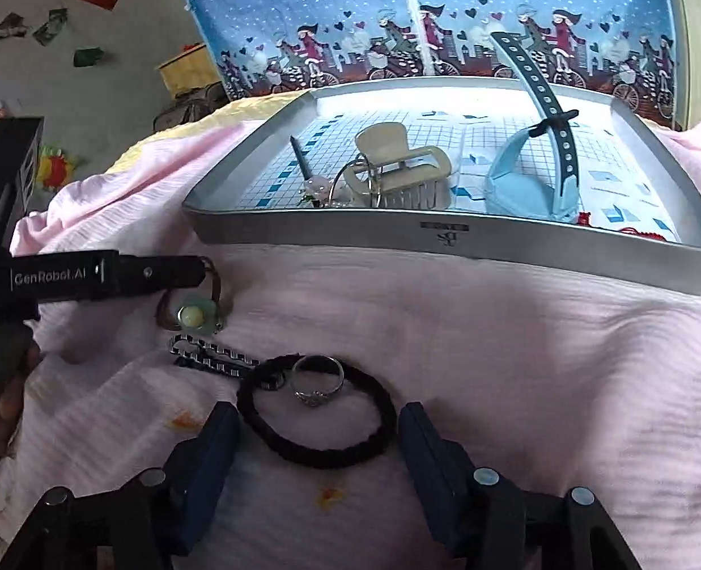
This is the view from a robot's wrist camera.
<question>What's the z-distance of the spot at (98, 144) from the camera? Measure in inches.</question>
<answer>Around 63 inches.</answer>
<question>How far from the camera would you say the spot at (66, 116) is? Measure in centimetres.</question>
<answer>Around 136 centimetres.</answer>
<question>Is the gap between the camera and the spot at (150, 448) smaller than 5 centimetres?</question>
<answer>No.</answer>
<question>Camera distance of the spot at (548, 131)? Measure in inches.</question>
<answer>Around 5 inches.</answer>
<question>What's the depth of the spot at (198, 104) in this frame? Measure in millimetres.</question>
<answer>Around 1146 millimetres.</answer>
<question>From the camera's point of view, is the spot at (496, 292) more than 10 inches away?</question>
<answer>No.</answer>
